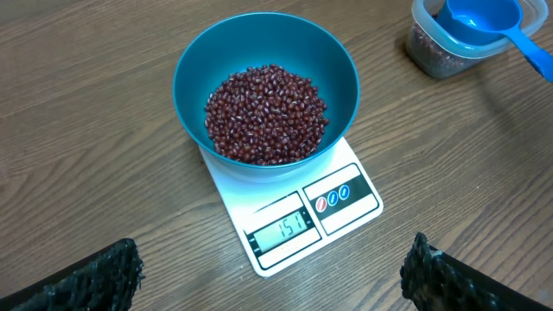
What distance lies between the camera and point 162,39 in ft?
1.31

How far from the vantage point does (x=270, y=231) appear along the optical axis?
28.3cm

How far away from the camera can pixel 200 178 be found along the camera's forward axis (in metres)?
0.32

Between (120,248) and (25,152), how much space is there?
343 mm

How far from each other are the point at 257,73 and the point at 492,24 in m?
0.32

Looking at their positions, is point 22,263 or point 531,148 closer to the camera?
point 22,263

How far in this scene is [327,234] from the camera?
0.943 feet

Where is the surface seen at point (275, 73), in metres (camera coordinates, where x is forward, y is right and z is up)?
(0.309, -0.003, 0.091)

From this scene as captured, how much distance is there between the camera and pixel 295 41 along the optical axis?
0.30 metres

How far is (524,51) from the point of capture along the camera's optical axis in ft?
1.02

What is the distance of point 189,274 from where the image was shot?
0.28 m

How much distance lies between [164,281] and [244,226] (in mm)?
95

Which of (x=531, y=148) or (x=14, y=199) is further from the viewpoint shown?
(x=531, y=148)

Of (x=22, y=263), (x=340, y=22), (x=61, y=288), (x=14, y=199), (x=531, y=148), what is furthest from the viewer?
(x=340, y=22)

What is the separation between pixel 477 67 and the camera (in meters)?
0.40

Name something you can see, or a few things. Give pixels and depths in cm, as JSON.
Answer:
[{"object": "beans", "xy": [265, 114], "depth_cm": 29.2}, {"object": "bowl", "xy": [200, 64], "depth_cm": 28.3}, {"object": "scale", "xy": [351, 203], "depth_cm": 29.9}]

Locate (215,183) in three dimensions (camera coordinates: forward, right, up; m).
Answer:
(0.318, -0.070, -0.031)

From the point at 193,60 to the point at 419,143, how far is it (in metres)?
0.28
